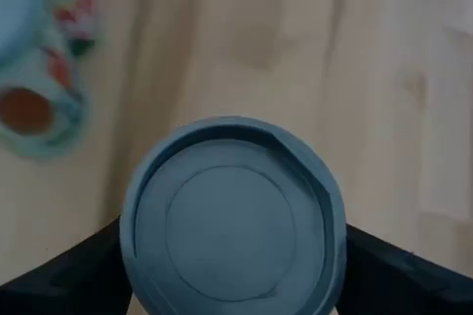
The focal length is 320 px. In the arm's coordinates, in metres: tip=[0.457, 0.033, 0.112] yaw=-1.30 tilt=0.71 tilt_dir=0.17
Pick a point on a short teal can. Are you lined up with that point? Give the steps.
Short teal can: at (233, 232)
Going straight down, the gripper lands at: (235, 233)
Gap right in the picture ≈ -0.004 m
Gap up in the picture ≈ -0.003 m
Picture right, in the arm's axes = (cos(yaw), sin(yaw)) = (cos(-1.30), sin(-1.30)) = (0.267, -0.964)
Picture up, in the arm's axes = (-sin(yaw), cos(yaw)) = (0.964, 0.267)
Move = gap right × picture right + gap up × picture up = -0.004 × (0.267, -0.964) + (-0.003) × (0.964, 0.267) = (-0.004, 0.003) m
Target = tip + move = (0.457, 0.033) + (-0.004, 0.003) = (0.453, 0.036) m
Length of the move = √((-0.004)² + 0.003²) = 0.005 m
Lined up (within 0.02 m)? 0.005 < 0.02, so yes
